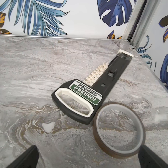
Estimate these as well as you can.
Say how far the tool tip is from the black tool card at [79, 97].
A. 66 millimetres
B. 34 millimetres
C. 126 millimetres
C. 126 millimetres
